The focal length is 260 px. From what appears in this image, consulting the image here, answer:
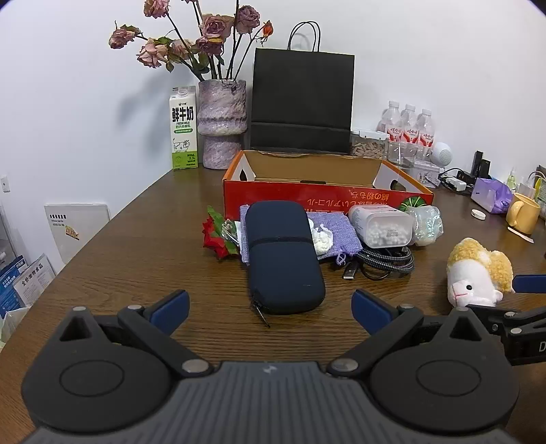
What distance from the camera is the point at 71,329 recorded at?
67 mm

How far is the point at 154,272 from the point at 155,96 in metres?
0.657

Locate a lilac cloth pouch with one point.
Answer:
[338, 229]

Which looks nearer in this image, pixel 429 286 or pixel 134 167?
pixel 429 286

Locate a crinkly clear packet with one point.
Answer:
[427, 222]

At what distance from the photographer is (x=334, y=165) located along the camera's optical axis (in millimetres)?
562

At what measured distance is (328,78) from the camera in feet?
1.807

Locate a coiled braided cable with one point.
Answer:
(386,261)

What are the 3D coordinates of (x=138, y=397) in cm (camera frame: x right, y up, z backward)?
(-3.0, -3.8, -4.3)

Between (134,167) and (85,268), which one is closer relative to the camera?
(85,268)

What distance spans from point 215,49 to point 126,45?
427 millimetres

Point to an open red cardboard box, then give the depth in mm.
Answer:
(307, 195), 352 mm

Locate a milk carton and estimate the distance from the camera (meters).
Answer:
(184, 130), 0.635 meters

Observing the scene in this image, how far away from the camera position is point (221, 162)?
2.168ft

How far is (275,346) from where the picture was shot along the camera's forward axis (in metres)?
0.201

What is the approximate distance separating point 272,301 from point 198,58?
2.090 ft

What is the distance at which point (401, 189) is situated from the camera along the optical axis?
45.5 centimetres

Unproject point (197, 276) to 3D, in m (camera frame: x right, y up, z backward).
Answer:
(-0.083, -0.054, -0.278)

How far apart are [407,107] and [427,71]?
6.50 inches

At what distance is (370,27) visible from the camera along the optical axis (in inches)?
21.55

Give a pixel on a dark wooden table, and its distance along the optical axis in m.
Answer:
(143, 239), 0.345 m

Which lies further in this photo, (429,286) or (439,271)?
(439,271)

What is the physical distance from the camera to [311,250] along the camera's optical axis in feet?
0.869
